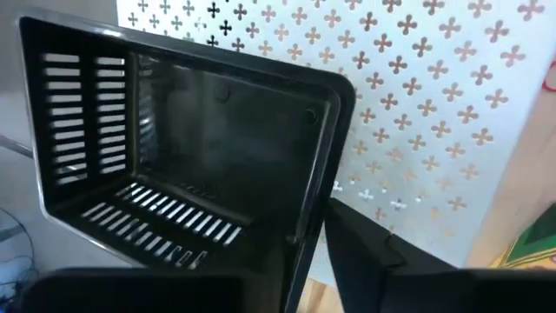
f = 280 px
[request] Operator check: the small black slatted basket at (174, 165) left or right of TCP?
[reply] left
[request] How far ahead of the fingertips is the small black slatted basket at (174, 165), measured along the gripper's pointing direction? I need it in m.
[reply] 0.07 m
